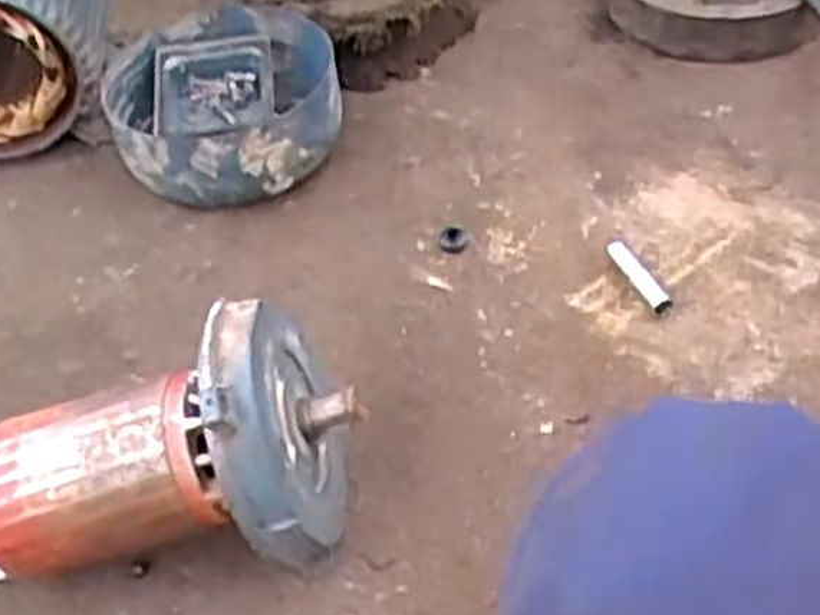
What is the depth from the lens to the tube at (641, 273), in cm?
99.1
